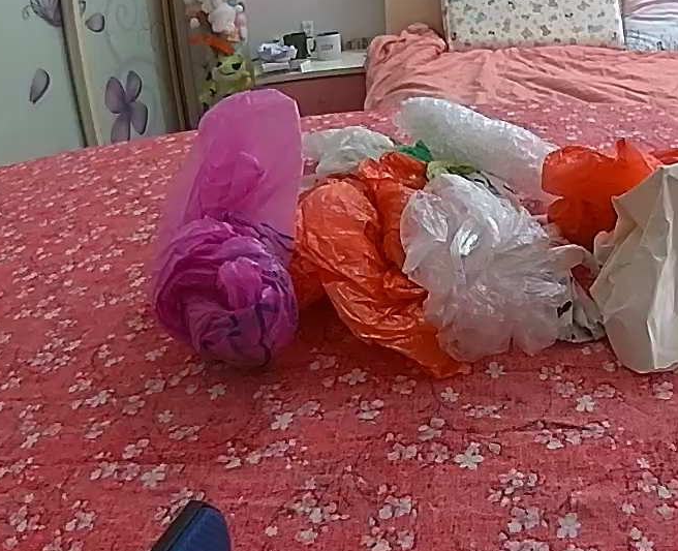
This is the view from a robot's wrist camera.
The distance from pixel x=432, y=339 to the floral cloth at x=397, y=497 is eight centimetres.
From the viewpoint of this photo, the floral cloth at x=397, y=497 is twenty-three centimetres away.
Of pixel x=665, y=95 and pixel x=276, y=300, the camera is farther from pixel x=665, y=95.
